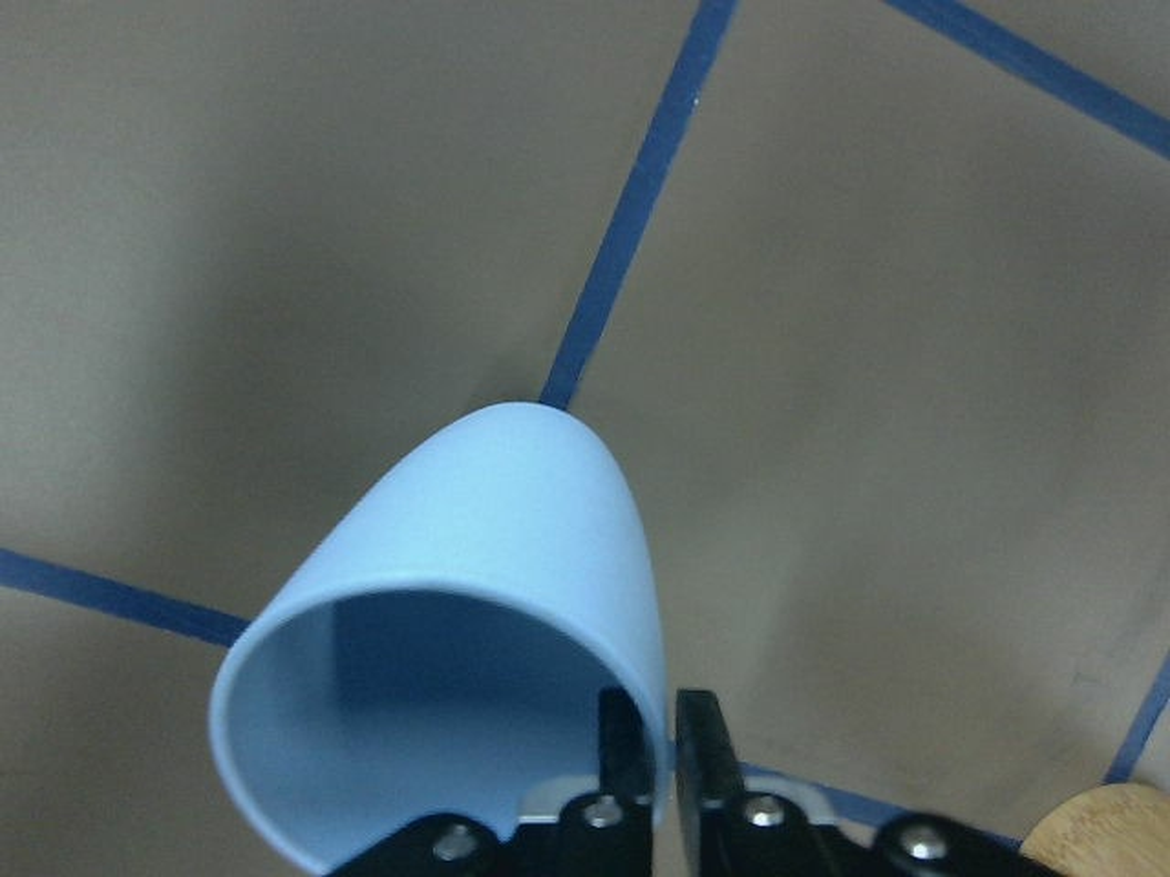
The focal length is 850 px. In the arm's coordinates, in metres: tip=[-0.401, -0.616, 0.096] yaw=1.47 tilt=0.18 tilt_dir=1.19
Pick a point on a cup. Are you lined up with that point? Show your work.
Cup: at (425, 671)
Where the gripper would land: (611, 653)
Gap right in the picture ≈ -0.044 m
Gap up in the picture ≈ -0.006 m
Picture right, in the arm's axes = (cos(yaw), sin(yaw)) = (cos(1.47), sin(1.47)) = (0.101, 0.995)
Picture up, in the arm's axes = (-sin(yaw), cos(yaw)) = (-0.995, 0.101)
Move = gap right * picture right + gap up * picture up = -0.044 * (0.101, 0.995) + (-0.006) * (-0.995, 0.101) = (0.002, -0.044) m
New position = tip + move = (-0.401, -0.616) + (0.002, -0.044) = (-0.399, -0.660) m
Distance to move = sqrt(0.002^2 + (-0.044)^2) = 0.044 m
Lined up (within 0.02 m)? 0.044 >= 0.02, so no
